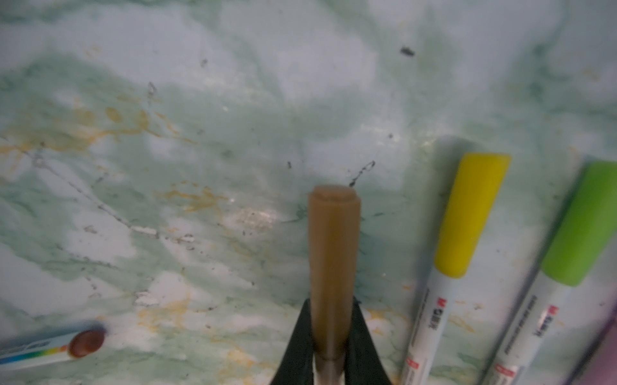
**Suppose a half-photo thumbnail must include the brown cap at (x=86, y=342). Which half, right or left, should it show?**
Left

**Where, right or left, would the brown cap at (x=86, y=342) be in a top-bottom flipped copy of the picture?**
Left

